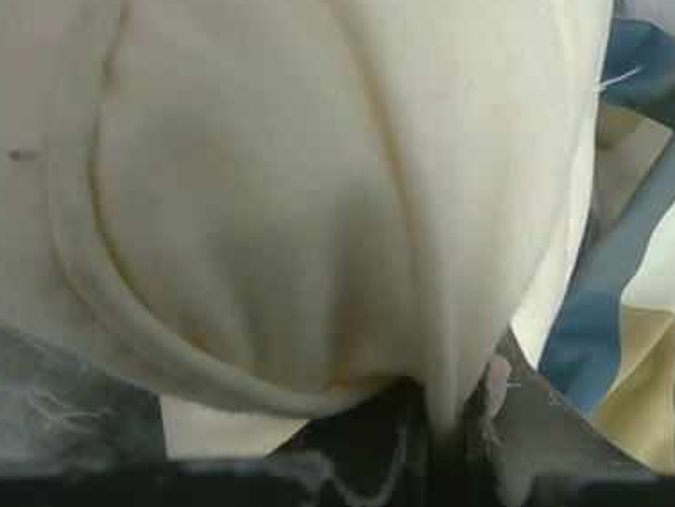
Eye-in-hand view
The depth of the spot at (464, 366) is 0.104 m.
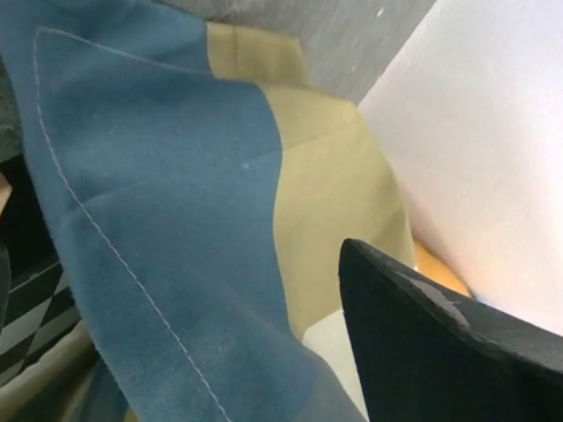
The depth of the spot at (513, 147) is 0.690 m.
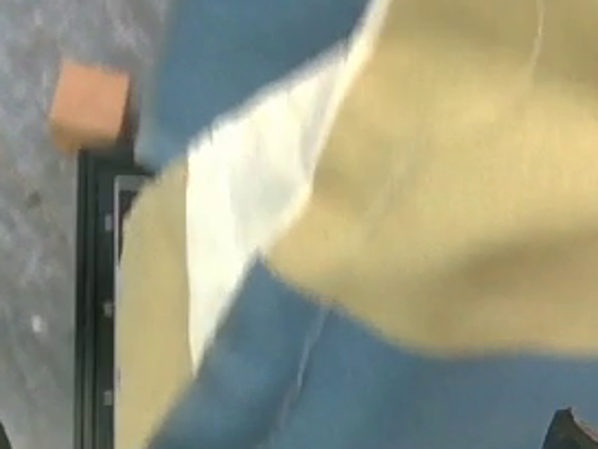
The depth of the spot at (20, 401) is 0.385 m.
